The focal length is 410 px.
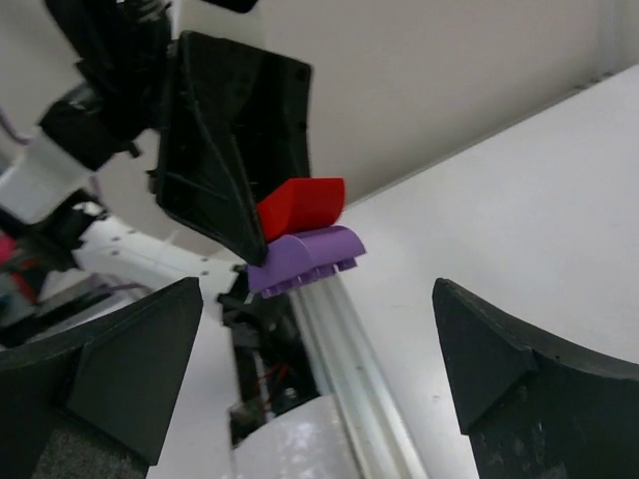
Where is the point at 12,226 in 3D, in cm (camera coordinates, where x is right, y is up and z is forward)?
(-35.0, 1.5, 47.0)

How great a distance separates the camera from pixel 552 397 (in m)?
0.067

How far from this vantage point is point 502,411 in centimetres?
8.8

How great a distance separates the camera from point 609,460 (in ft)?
0.190

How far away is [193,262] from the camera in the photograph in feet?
1.693

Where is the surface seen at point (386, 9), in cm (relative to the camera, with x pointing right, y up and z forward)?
(11.0, 37.8, 65.8)

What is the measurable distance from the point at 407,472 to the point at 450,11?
0.701 metres

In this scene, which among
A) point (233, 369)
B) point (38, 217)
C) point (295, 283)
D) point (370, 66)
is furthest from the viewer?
point (370, 66)

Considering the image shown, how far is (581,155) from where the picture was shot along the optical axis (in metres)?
0.645

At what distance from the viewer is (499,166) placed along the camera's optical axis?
70.2 cm

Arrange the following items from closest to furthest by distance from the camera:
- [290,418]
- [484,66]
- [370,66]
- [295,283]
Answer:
[295,283], [290,418], [370,66], [484,66]

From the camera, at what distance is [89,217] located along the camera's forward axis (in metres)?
0.510

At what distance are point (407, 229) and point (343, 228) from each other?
502 mm

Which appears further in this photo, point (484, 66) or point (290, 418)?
point (484, 66)

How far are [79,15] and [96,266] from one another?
13.46 inches

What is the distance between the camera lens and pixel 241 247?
20.7 cm

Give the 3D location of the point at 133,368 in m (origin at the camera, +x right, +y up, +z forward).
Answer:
(-0.046, -0.032, 0.101)

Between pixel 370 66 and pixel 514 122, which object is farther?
pixel 514 122

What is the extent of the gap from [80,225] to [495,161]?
65.4 centimetres

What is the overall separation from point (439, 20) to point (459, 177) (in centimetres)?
27.4

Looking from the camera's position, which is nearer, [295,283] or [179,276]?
[295,283]

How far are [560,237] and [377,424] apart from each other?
353mm

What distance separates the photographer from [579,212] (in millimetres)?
569
